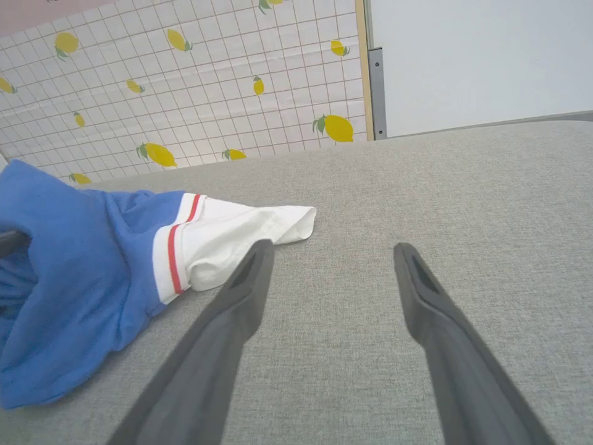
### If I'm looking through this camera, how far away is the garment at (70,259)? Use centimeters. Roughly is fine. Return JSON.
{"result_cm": 19}

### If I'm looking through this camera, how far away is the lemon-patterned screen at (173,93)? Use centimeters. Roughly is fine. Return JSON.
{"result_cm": 83}

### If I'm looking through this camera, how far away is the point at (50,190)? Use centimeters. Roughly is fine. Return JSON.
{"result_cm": 21}

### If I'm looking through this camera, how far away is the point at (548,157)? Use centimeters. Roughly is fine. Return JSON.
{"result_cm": 29}

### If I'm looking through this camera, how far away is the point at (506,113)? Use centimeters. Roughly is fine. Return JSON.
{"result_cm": 87}

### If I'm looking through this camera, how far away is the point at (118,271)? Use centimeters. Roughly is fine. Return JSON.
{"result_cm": 22}

